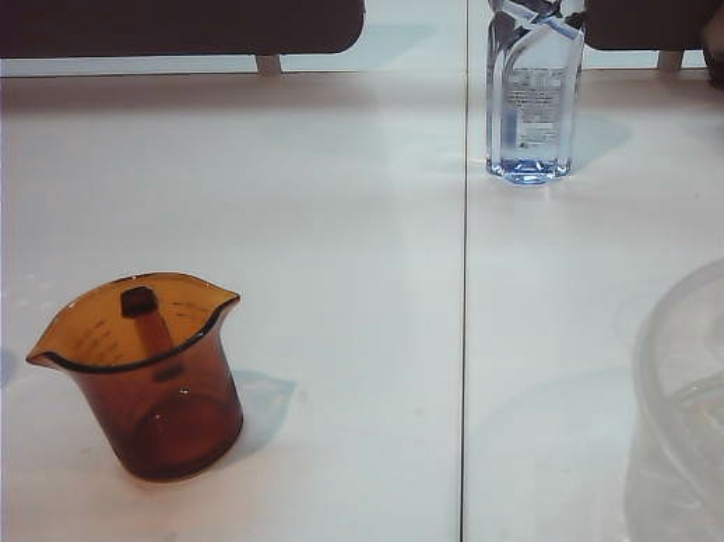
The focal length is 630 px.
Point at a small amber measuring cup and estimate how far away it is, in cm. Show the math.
Position in the image: (137, 341)
Endpoints: (97, 288), (234, 439)
Size in pixels = √((234 - 97)² + (439 - 288)²) = 204 px
Actual size ≈ 7.7 cm
Depth = focal length × actual size / size in pixels = 630 × 7.7 / 204 = 23.8 cm
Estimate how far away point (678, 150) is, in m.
0.488
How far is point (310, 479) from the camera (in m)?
0.248
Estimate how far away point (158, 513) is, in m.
0.237
